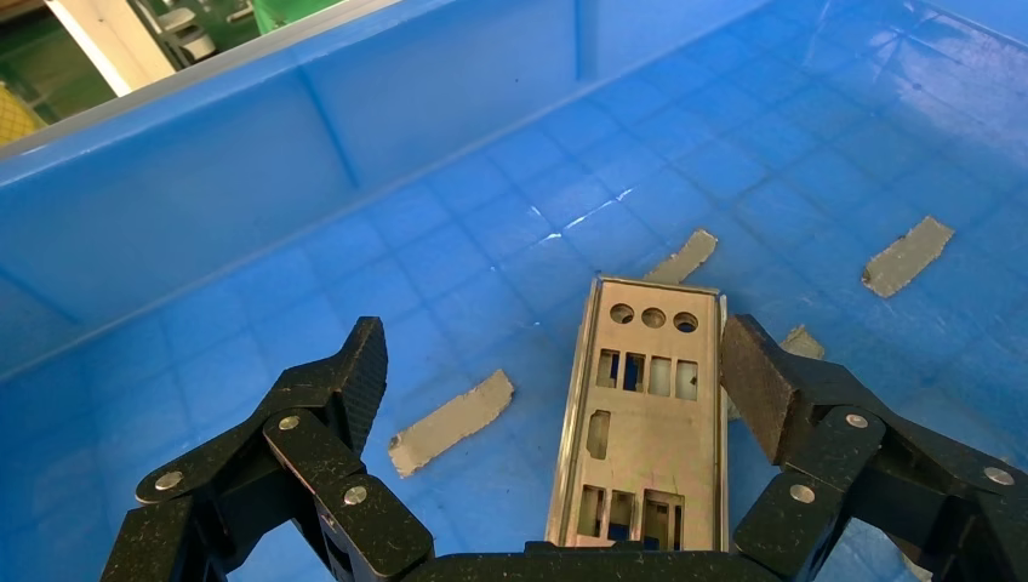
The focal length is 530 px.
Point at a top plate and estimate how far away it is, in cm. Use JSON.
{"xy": [649, 412], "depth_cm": 16.8}
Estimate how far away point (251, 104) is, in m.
0.198
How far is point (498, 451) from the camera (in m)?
0.183
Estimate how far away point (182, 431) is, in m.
0.199
